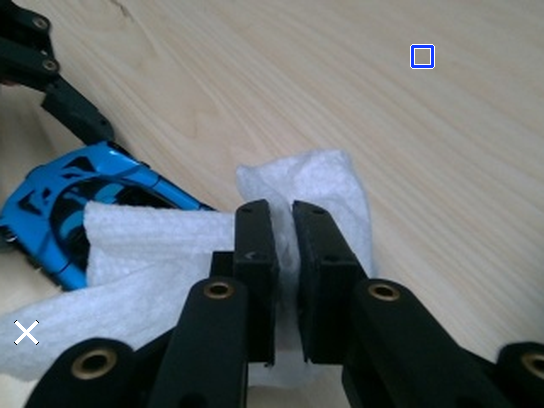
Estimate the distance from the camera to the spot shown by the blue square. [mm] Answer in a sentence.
From where the picture was taken, the spot shown by the blue square is about 270 mm away.
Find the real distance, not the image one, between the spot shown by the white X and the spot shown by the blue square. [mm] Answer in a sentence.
The estimated distance from the spot shown by the blue square to the spot shown by the white X is 283 mm.
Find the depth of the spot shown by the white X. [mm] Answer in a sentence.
The depth of the spot shown by the white X is 95 mm.
